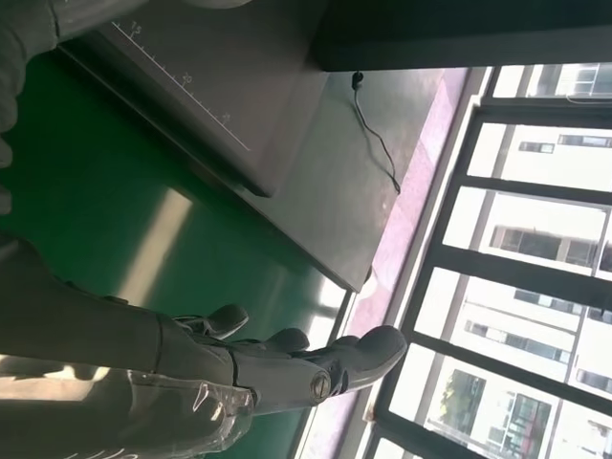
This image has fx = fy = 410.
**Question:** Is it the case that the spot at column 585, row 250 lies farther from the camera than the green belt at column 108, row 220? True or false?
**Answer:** true

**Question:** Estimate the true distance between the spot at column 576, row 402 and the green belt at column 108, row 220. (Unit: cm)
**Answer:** about 290.6 centimeters

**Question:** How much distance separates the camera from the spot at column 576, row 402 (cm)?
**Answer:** about 243.0 centimeters

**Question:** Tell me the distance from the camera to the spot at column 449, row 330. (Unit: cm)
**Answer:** about 284.9 centimeters

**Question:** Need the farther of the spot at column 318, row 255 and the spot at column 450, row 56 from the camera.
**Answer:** the spot at column 318, row 255

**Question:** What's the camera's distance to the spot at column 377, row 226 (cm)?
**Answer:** about 71.3 centimeters

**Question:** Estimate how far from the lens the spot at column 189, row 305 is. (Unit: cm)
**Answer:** about 44.7 centimeters

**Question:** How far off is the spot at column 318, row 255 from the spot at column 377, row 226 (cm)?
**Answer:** about 17.5 centimeters

